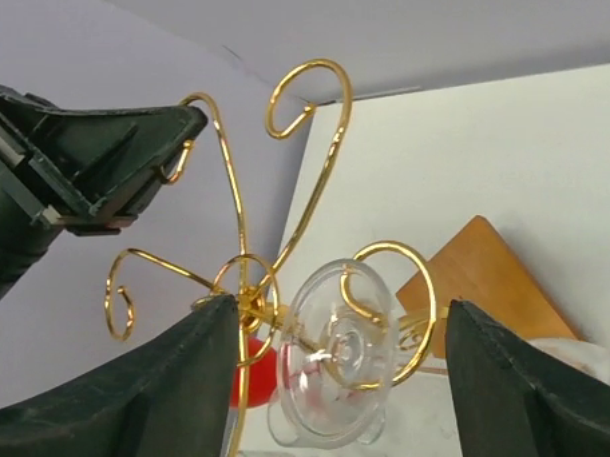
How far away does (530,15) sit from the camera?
0.524 meters

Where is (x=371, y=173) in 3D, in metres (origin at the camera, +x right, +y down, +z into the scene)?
(0.088, -0.073, 0.759)

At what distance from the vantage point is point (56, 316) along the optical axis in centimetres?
71.1

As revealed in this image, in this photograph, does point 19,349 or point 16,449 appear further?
point 19,349

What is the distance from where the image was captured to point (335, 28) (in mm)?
651

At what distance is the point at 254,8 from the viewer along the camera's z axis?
0.654m

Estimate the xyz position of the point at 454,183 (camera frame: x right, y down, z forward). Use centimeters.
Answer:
(16.9, -5.0, 64.4)

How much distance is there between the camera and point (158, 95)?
2.523 ft

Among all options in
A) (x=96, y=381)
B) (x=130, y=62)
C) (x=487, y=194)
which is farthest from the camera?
(x=130, y=62)

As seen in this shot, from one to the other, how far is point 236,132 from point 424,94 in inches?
10.92

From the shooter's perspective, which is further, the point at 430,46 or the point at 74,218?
the point at 430,46

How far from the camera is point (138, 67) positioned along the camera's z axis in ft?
2.464

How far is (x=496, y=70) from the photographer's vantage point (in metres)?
0.642

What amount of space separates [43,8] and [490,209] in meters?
0.547

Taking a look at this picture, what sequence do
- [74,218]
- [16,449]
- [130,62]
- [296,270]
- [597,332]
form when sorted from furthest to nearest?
1. [296,270]
2. [130,62]
3. [597,332]
4. [74,218]
5. [16,449]

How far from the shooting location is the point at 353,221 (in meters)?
0.759

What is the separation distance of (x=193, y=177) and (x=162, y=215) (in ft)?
0.224

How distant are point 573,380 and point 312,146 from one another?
80.5 centimetres

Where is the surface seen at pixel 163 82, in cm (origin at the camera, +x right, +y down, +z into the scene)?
(-18.1, -19.0, 77.1)

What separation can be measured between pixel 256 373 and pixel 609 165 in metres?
0.404

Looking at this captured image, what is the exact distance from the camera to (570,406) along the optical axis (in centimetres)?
7.4

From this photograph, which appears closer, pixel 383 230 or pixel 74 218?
pixel 74 218

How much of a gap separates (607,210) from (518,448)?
0.478 meters
